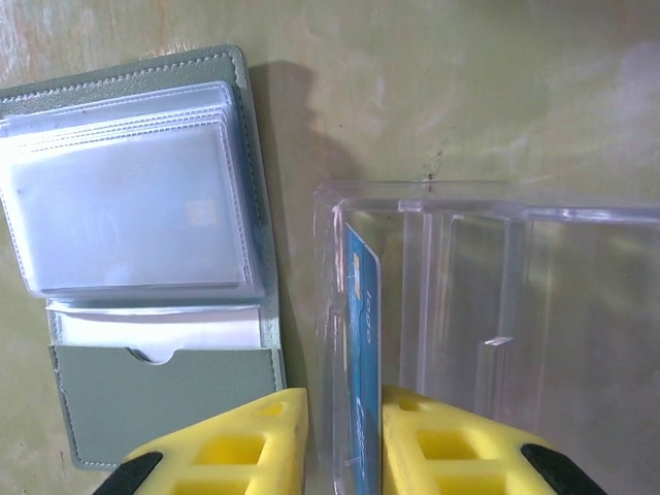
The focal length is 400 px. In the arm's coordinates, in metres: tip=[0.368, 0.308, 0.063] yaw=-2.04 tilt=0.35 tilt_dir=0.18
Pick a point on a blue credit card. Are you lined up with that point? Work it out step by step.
Blue credit card: pixel (367, 406)
Going straight down, the gripper lands at: (369, 331)
Gap right in the picture ≈ 0.007 m
Gap up in the picture ≈ 0.004 m
Picture right, in the arm's axes = (cos(yaw), sin(yaw)) = (cos(-2.04), sin(-2.04)) = (-0.452, -0.892)
Picture up, in the arm's axes = (-sin(yaw), cos(yaw)) = (0.892, -0.452)
Move = gap right × picture right + gap up × picture up = 0.007 × (-0.452, -0.892) + 0.004 × (0.892, -0.452) = (0.000, -0.008) m
Target = tip + move = (0.368, 0.308) + (0.000, -0.008) = (0.368, 0.300) m
Length of the move = √(0.000² + (-0.008)²) = 0.008 m
Lined up (within 0.02 m)? 0.008 < 0.02, so yes
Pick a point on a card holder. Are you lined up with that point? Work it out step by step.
Card holder: pixel (134, 185)
Going straight down, the gripper lands at: (369, 331)
Gap right in the picture ≈ -0.077 m
Gap up in the picture ≈ 0.053 m
Picture right, in the arm's axes = (cos(yaw), sin(yaw)) = (cos(-2.04), sin(-2.04)) = (-0.452, -0.892)
Picture up, in the arm's axes = (-sin(yaw), cos(yaw)) = (0.892, -0.452)
Move = gap right × picture right + gap up × picture up = -0.077 × (-0.452, -0.892) + 0.053 × (0.892, -0.452) = (0.082, 0.045) m
Target = tip + move = (0.368, 0.308) + (0.082, 0.045) = (0.450, 0.353) m
Length of the move = √(0.082² + 0.045²) = 0.094 m
Lined up (within 0.02 m)? 0.094 ≥ 0.02, so no
